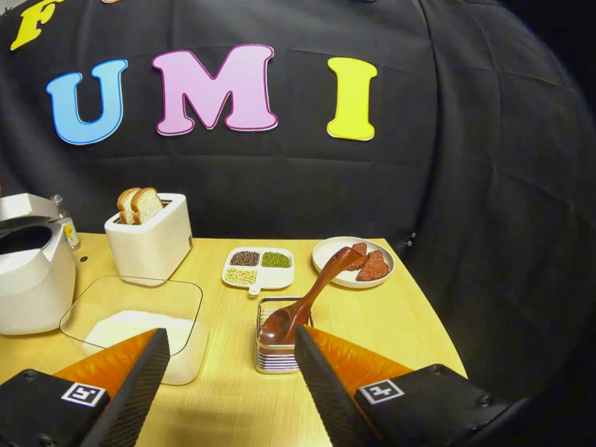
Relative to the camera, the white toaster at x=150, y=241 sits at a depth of 0.441 meters.
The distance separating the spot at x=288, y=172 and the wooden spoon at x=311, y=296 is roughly 0.523 meters.
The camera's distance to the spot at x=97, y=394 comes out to 0.048 meters.
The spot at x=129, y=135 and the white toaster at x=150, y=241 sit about 0.435 meters from each other.
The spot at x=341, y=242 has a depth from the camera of 0.691 meters.
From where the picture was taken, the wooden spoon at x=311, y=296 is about 0.343 meters away.
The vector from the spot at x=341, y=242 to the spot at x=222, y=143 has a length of 0.460 meters.
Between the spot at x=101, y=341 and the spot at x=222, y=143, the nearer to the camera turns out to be the spot at x=101, y=341.
